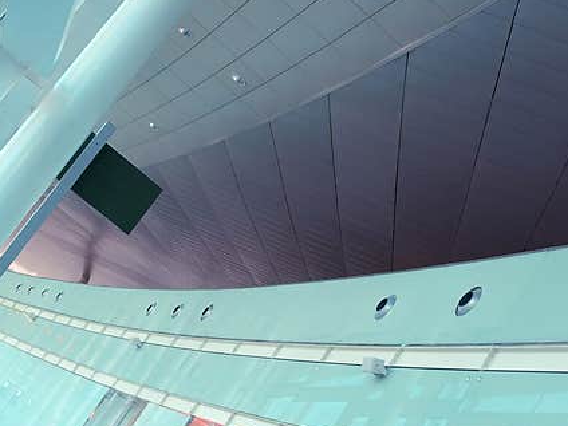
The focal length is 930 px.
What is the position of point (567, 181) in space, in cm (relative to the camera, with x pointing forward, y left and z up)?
(1346, -402, 44)

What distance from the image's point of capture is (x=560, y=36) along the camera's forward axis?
11.1 metres

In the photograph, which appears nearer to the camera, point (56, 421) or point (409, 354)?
point (409, 354)

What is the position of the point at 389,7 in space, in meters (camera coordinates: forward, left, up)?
(12.29, -1.36, 2.66)

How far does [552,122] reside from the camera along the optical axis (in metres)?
12.5

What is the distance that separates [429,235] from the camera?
17.3 meters

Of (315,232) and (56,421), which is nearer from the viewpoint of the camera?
(56,421)

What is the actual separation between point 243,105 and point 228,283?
48.6ft

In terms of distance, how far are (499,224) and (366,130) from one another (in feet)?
8.92

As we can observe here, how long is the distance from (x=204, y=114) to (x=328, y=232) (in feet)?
12.4

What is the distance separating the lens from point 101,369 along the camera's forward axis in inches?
639

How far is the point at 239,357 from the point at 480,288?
432 cm

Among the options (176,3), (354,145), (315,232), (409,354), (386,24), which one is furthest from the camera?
(315,232)

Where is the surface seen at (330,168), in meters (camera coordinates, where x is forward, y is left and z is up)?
(17.10, -0.84, 0.81)

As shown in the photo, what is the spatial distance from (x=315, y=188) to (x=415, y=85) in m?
5.26

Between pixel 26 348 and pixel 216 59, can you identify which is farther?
pixel 26 348

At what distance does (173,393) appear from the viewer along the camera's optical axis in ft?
39.0

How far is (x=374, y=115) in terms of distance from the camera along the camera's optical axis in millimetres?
14691

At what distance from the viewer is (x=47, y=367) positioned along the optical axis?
800 inches

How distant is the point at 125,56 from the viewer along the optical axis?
10.1 meters

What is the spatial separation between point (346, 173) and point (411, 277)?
902 centimetres

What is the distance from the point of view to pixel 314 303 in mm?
9703

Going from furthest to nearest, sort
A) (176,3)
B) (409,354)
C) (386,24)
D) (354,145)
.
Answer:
(354,145), (386,24), (176,3), (409,354)
